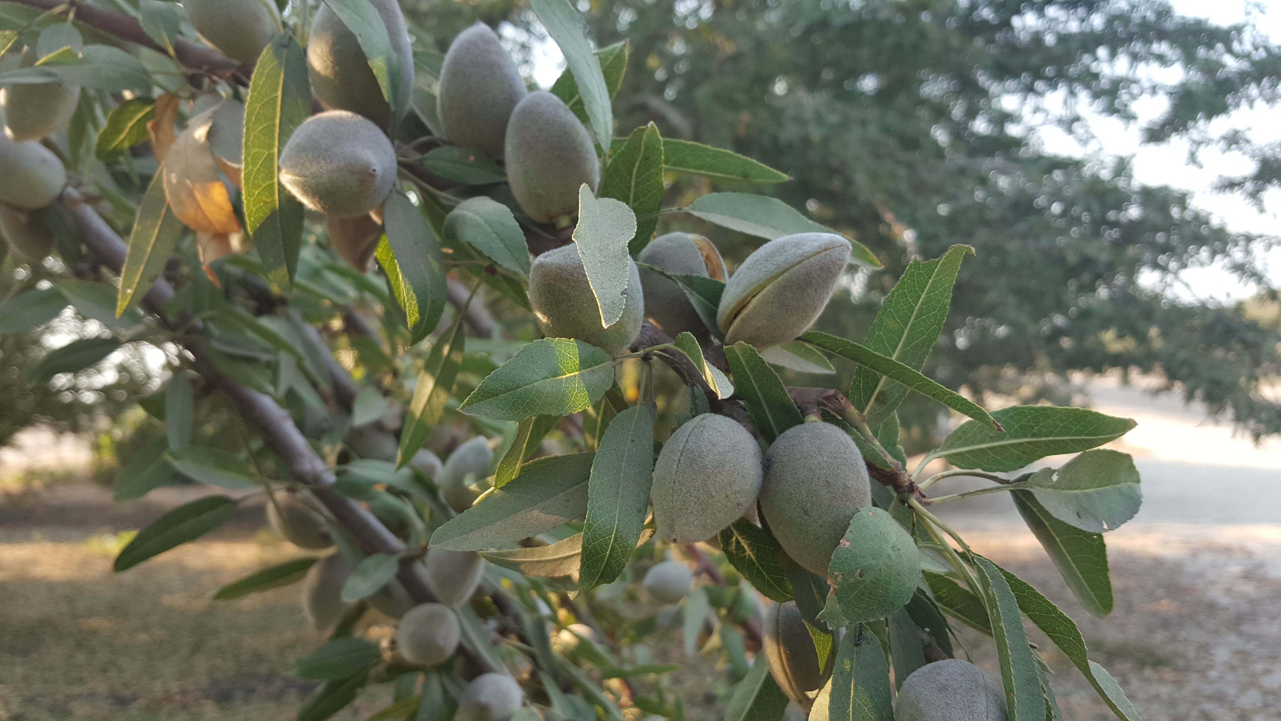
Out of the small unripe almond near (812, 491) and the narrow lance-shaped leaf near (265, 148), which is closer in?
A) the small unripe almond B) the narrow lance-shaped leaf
A)
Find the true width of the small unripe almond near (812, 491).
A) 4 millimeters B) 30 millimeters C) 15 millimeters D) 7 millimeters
B)
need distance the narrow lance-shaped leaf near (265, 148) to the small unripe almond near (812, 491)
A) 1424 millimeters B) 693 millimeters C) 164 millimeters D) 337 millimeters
C)
